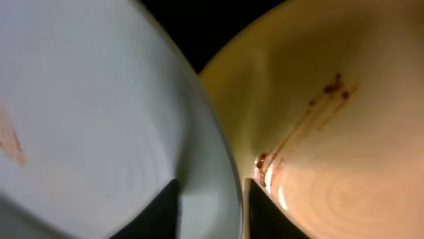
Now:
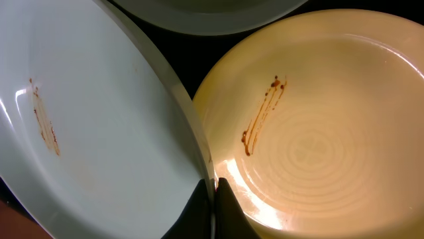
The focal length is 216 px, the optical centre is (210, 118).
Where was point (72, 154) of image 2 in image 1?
out of view
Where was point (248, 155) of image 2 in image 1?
[264, 185]
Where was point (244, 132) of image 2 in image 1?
[263, 155]
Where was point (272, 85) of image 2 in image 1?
[326, 90]
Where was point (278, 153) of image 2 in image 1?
[312, 192]
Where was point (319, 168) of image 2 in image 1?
[373, 221]
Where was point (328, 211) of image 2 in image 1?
out of view
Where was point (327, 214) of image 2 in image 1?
out of view
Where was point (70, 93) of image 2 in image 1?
out of view
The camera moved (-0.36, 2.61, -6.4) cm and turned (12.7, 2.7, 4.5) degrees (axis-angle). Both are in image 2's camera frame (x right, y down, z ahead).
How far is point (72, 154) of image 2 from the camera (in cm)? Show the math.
Same point in image 1: out of view, so can't triangulate
Depth ≈ 14.4 cm
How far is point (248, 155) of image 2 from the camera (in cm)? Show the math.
Same point in image 1: (264, 185)
Lens distortion: small
Corrected for the turn = (264, 185) rotated by (-12.7, -2.7, -4.5) degrees = (266, 236)
Parallax in y = 236 − 155 = 81 px
Pixels from centre = 236 − 118 = 118 px
Depth = (focal length × move down − pixels from centre × move ahead) / parallax = (216 × 2.61 − 118 × (-6.4)) / 81 = (563.76 − (-755.2)) / 81 = 1318.96 / 81 = 16.3 cm
